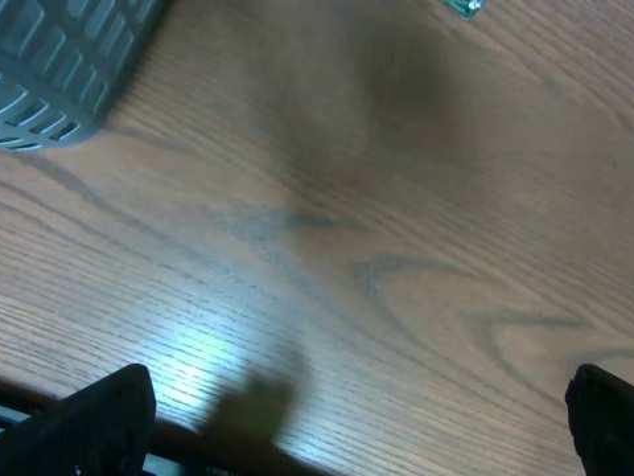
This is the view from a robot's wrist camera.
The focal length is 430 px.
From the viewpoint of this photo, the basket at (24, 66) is 0.20 meters away.
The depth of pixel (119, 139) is 0.32 meters.
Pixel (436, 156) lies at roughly 0.35 meters from the camera.
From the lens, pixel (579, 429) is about 0.09 meters away.
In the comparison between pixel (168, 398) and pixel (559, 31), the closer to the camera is pixel (168, 398).
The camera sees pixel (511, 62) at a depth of 0.36 meters.
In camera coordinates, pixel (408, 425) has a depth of 0.34 meters.
